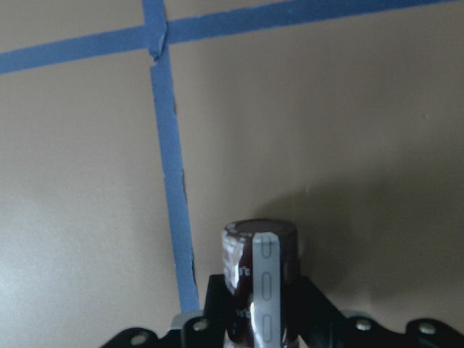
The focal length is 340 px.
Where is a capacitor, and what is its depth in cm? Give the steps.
Position in the image: (262, 264)
Endpoints: (226, 285), (292, 282)
Apparent span = √((292 - 226)² + (285 - 282)²) = 66 px
Actual span ≈ 2.5 cm
Distance = focal length × actual span / apparent span = 340 × 2.5 / 66 = 12.9 cm
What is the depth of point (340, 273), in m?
0.146
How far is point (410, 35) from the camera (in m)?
0.128
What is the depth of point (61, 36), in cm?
15.5
